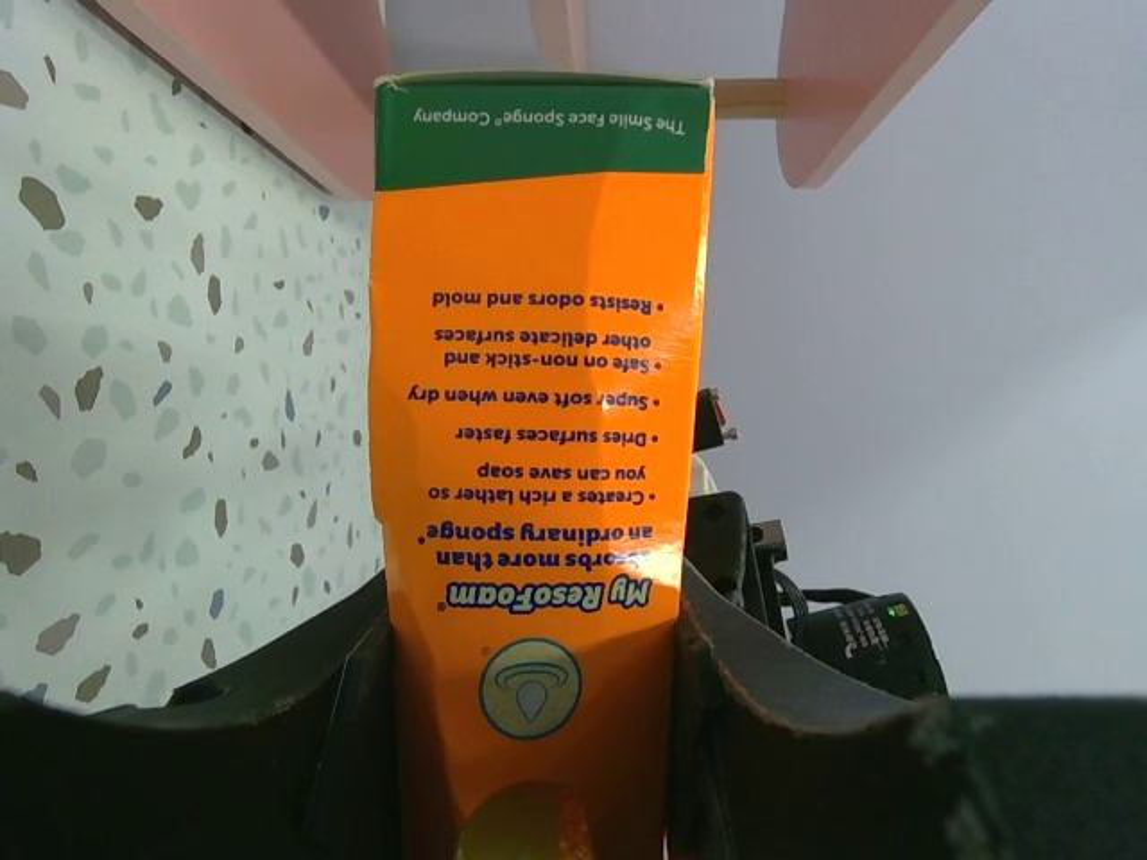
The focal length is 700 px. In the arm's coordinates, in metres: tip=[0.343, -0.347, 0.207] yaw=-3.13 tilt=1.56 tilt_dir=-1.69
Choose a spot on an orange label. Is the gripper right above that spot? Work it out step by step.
Orange label: at (534, 300)
Going straight down, the gripper lands: left of the picture
Gap right in the picture ≈ -0.070 m (measured parallel to the ground, though from here the point appears right of the landing spot)
Gap up in the picture ≈ 0.003 m
Picture right, in the arm's axes = (cos(yaw), sin(yaw)) = (cos(-3.13), sin(-3.13)) = (-1.000, -0.012)
Picture up, in the arm's axes = (-sin(yaw), cos(yaw)) = (0.012, -1.000)
Move = gap right × picture right + gap up × picture up = -0.070 × (-1.000, -0.012) + 0.003 × (0.012, -1.000) = (0.070, -0.002) m
Target = tip + move = (0.343, -0.347) + (0.070, -0.002) = (0.413, -0.349) m
Length of the move = √(0.070² + (-0.002)²) = 0.070 m
Lined up (within 0.02 m)? 0.070 ≥ 0.02, so no
